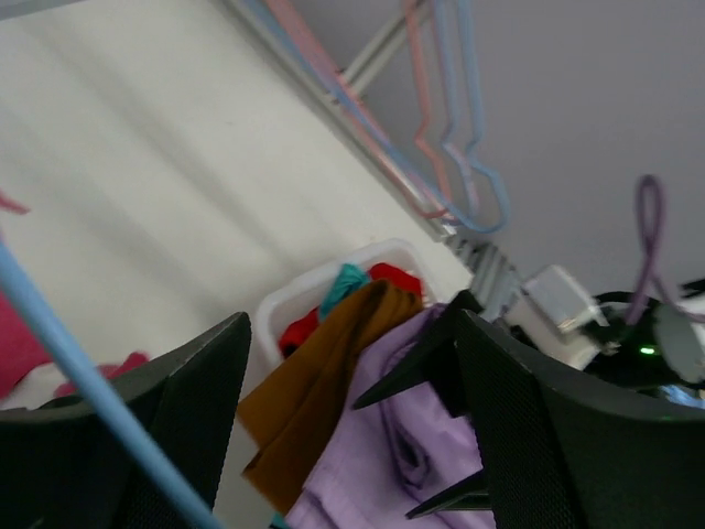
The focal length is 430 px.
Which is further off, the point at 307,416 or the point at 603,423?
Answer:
The point at 307,416.
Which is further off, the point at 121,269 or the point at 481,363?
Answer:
The point at 121,269.
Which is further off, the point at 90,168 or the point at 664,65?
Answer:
The point at 664,65.
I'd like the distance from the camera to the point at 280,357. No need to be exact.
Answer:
17 inches.
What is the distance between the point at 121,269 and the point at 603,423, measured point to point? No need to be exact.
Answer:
20 inches.
